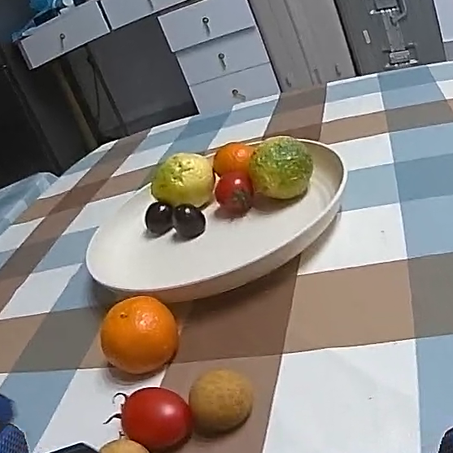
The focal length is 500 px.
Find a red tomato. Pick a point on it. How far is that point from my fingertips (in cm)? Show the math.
Where the fingertips would meet: at (236, 428), depth ≈ 12.9 cm
Red tomato: at (153, 416), depth ≈ 22.0 cm
Ahead = object depth − fingertip depth = 22.0 − 12.9 = 9.1 cm
Right of the fingertips ≈ -3.7 cm
Down from the fingertips ≈ 2.1 cm
Straight-line distance = √(ahead² + right² + down²) = √(9.1² + (-3.7)² + 2.1²) = 10.0 cm
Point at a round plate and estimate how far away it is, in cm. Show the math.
Location: (158, 266)
Opposite edges: (87, 268), (343, 192)
Size in the image = √((343 − 87)² + (268 − 192)²) = 267 px
Real size ≈ 19.8 cm
Distance from the camera = focal length × real size / size in the image = 500 × 19.8 / 267 = 37.1 cm
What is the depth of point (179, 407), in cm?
22.5
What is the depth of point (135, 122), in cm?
265.1
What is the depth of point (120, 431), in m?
0.234
